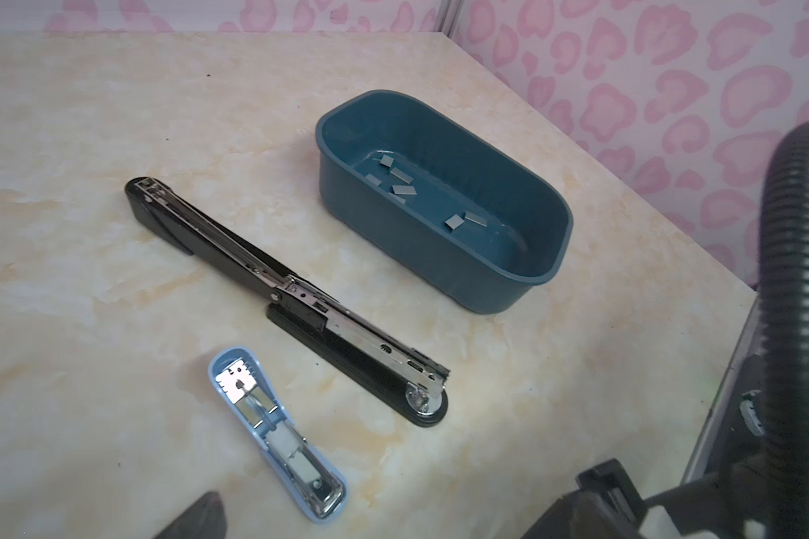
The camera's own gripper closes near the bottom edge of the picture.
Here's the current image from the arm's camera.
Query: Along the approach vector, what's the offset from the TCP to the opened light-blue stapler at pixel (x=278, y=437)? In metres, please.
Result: 0.100 metres
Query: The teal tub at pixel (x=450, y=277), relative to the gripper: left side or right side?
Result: right
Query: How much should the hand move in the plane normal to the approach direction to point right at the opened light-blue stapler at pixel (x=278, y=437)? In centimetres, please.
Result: left 6.8 centimetres, then down 7.4 centimetres
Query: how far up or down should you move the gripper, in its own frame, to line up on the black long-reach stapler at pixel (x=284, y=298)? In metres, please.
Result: down 0.023 metres
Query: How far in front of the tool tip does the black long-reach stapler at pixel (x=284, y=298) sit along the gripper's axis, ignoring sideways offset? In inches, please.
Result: 6.9 inches
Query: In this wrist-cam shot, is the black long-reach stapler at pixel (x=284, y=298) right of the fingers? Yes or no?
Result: no
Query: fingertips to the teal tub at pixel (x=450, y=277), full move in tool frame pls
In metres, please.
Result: right 0.052 metres, then down 0.031 metres, then forward 0.231 metres
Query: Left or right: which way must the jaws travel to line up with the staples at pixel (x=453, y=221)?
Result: right
